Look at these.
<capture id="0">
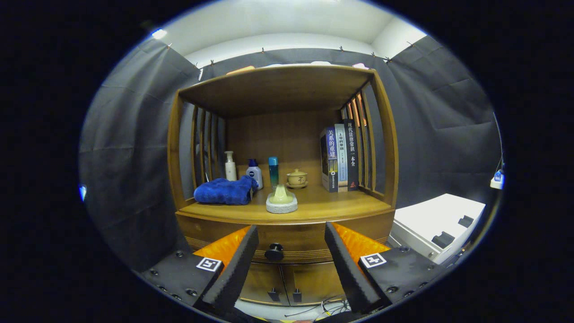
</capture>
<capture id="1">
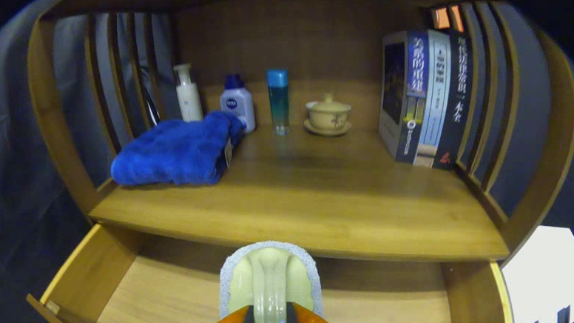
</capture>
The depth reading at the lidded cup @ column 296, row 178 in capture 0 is 23.1 inches.
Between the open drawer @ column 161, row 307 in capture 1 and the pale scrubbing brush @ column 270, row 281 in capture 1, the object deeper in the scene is the open drawer.
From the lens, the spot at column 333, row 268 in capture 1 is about 12.2 inches away.
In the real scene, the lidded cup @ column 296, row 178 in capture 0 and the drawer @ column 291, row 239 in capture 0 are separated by 13.2 inches, point to point.
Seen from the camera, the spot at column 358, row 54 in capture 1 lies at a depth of 17.9 inches.
